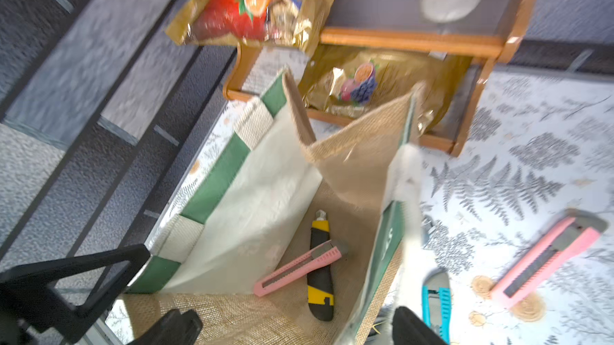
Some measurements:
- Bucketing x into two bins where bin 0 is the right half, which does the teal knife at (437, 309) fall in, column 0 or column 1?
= column 0
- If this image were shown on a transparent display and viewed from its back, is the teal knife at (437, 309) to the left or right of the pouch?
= left
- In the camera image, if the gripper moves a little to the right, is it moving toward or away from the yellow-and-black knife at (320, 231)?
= toward
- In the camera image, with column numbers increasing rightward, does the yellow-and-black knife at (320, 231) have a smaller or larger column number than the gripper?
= larger
